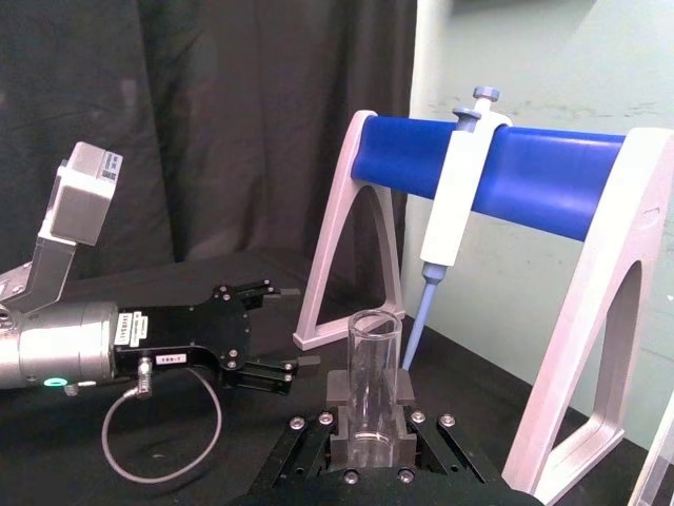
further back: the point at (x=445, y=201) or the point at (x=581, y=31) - the point at (x=581, y=31)
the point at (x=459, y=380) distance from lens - 18.8 in
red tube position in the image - not in frame
